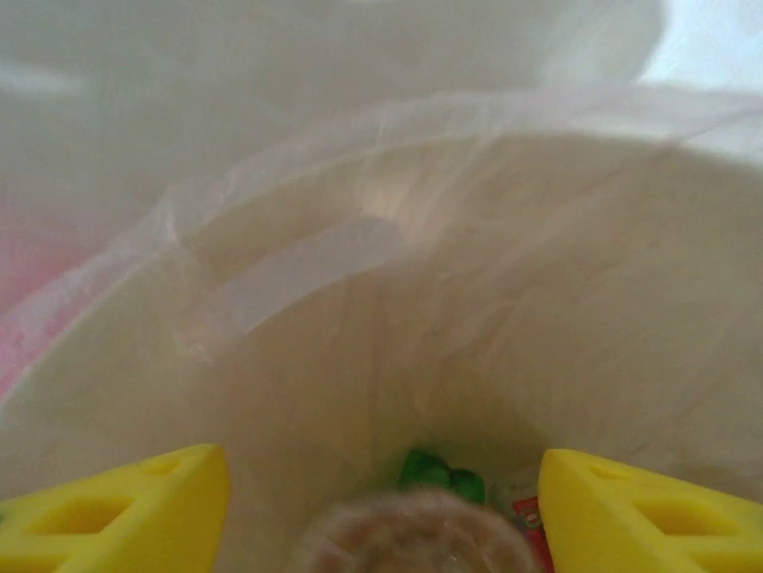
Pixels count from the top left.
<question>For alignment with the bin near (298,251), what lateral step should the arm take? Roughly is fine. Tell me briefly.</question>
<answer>Looks like 3 centimetres to the left.</answer>
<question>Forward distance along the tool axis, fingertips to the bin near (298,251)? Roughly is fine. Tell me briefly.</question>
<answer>11 centimetres from the fingertips.</answer>
